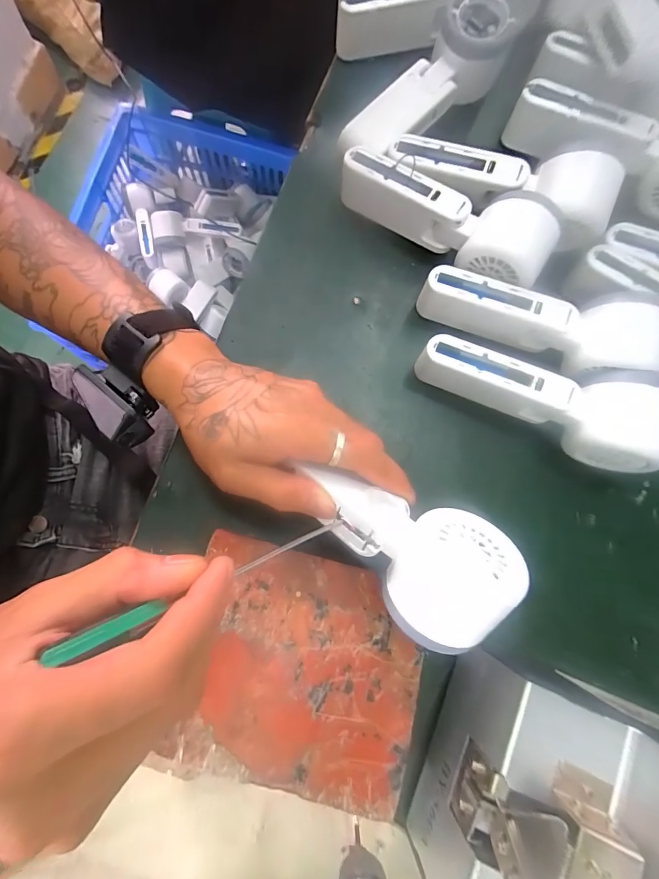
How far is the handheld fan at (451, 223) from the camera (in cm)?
29.8
